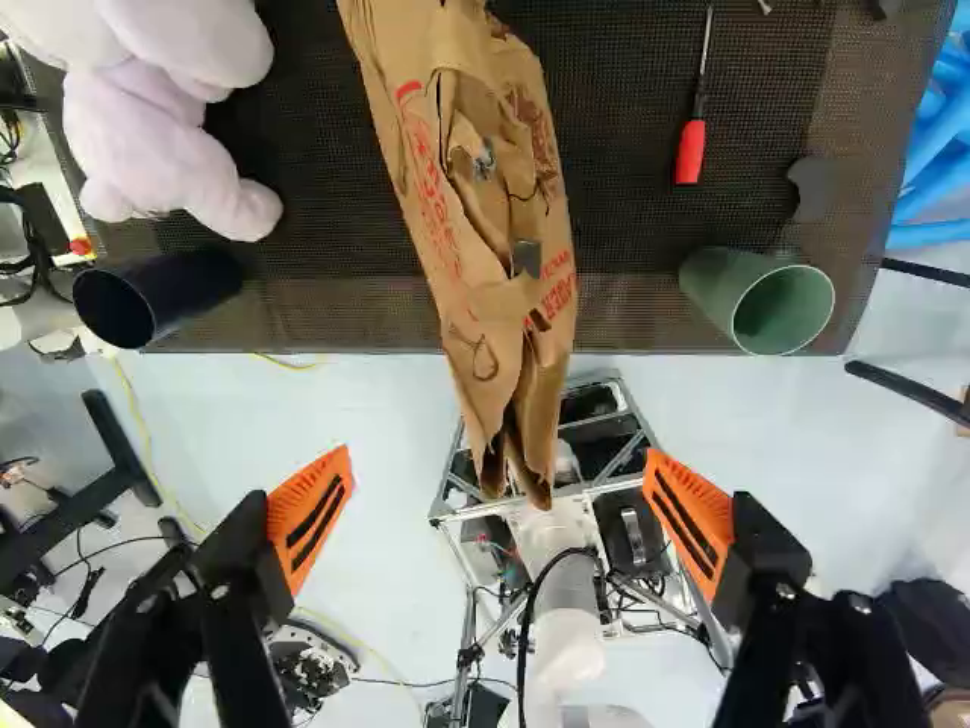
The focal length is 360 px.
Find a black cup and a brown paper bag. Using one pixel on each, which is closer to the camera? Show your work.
Black cup: at (129, 319), depth ≈ 39.6 cm
Brown paper bag: at (456, 87), depth ≈ 15.3 cm
Comparison: 15.3 < 39.6
Closer to the camera: brown paper bag
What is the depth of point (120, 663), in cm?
8.3
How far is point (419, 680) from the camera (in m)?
2.105
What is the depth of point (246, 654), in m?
0.088
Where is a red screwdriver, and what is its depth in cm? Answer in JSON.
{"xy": [691, 137], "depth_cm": 39.0}
